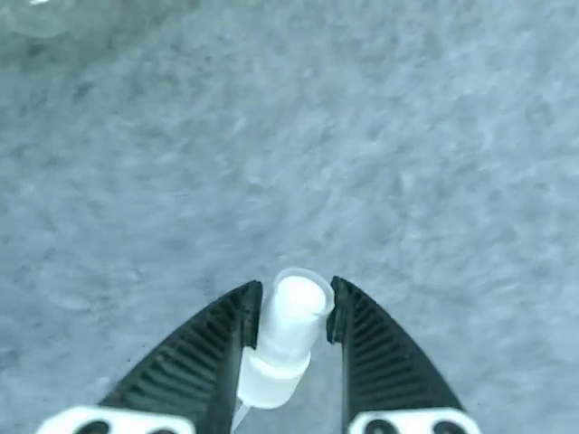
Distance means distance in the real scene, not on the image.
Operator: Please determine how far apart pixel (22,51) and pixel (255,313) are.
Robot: about 16 cm
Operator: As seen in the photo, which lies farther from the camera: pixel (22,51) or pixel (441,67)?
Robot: pixel (22,51)
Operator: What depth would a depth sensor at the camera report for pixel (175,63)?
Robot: about 17 cm
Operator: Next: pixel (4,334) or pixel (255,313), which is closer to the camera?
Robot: pixel (255,313)
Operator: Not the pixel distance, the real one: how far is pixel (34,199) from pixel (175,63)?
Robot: about 9 cm
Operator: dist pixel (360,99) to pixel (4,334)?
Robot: about 19 cm
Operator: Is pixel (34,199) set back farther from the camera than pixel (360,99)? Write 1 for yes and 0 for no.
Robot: 1
